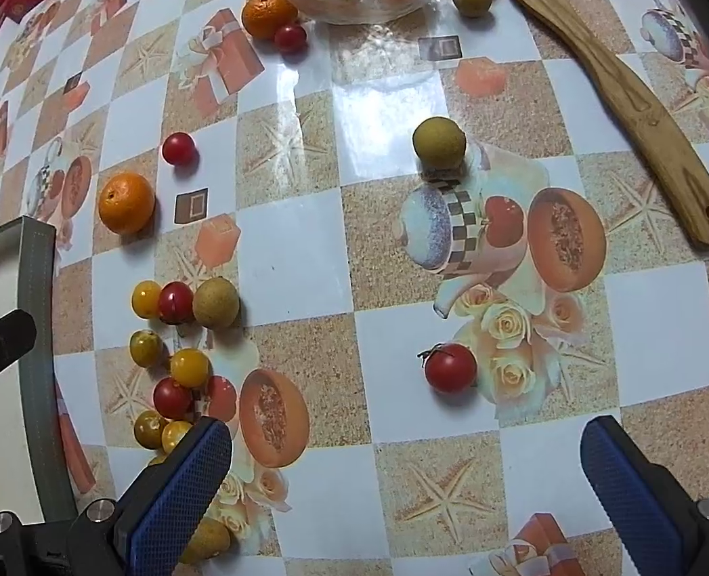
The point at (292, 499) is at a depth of 8.0 in.
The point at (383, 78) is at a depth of 8.7 in.
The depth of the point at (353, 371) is 8.0 in.
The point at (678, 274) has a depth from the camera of 6.5 in.
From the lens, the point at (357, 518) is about 7.6 in away.
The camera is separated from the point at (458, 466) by 7.3 in.
